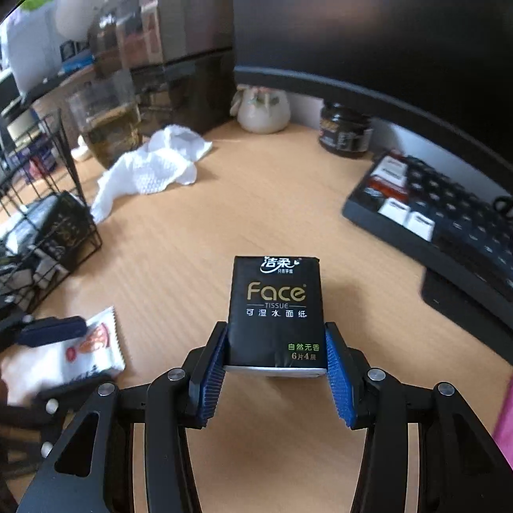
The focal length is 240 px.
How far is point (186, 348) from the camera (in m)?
0.138
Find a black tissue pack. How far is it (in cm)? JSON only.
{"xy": [276, 335], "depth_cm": 10.5}
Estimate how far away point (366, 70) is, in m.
0.094
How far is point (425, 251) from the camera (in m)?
0.162
